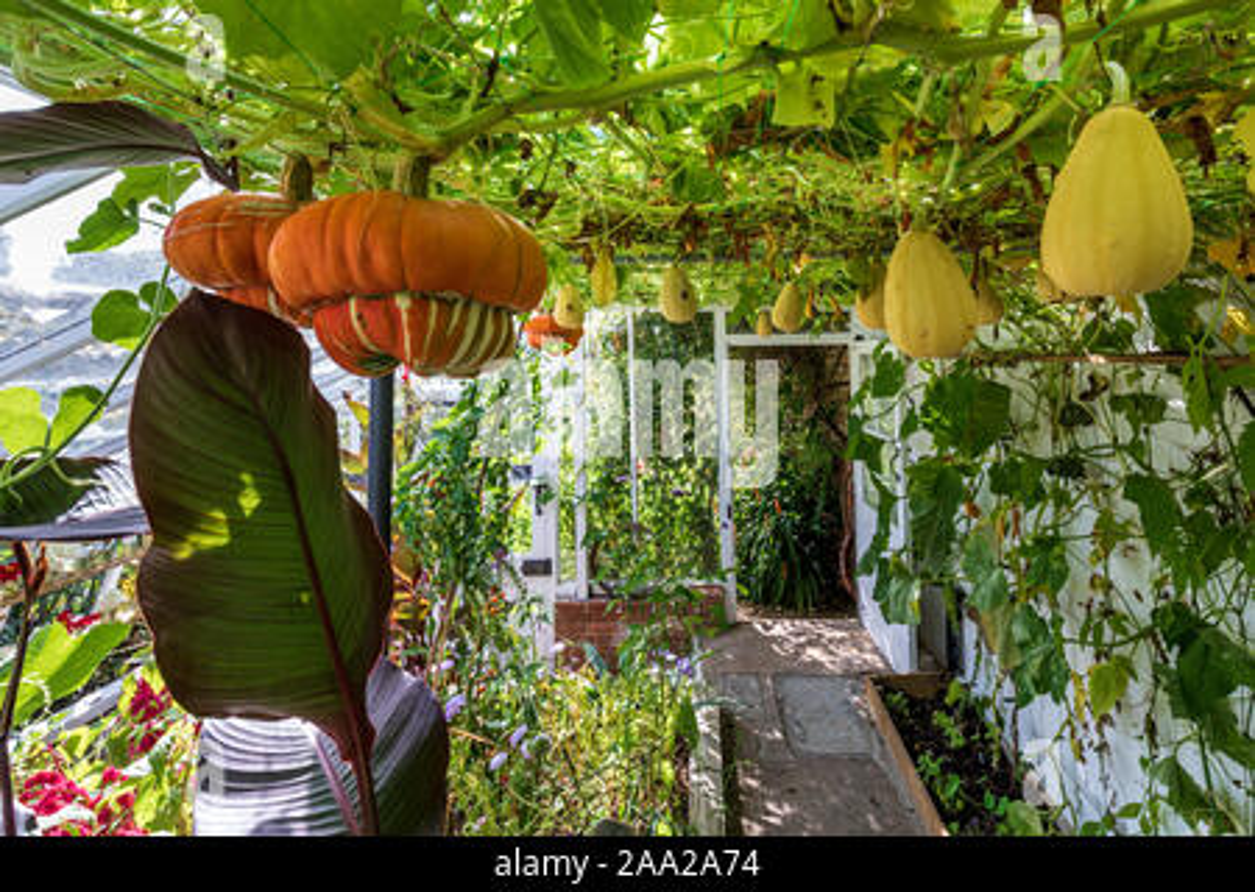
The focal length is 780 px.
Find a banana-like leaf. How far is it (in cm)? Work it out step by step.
Location: (255, 525)
Endpoints: (193, 291), (344, 754)
Size in pixels = sqrt((344 - 193)**2 + (754 - 291)**2) = 487 px
Physical size ~ 50.3 cm
Depth = focal length * physical size / size in pixels = 780 * 50.3 / 487 = 80.6 cm
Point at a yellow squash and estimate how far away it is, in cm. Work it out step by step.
Location: (1116, 210)
Endpoints: (1105, 294), (1130, 107)
Size in pixels = sqrt((1130 - 1105)**2 + (294 - 107)**2) = 189 px
Physical size ~ 18.9 cm
Depth = focal length * physical size / size in pixels = 780 * 18.9 / 189 = 78.0 cm
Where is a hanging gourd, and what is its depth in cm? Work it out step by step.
Location: (408, 280)
Endpoints: (271, 263), (539, 296)
Size in pixels = sqrt((539 - 271)**2 + (296 - 263)**2) = 270 px
Physical size ~ 25.5 cm
Depth = focal length * physical size / size in pixels = 780 * 25.5 / 270 = 73.7 cm
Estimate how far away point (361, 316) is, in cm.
74.7
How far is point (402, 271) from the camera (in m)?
0.723
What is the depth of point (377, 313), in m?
0.743
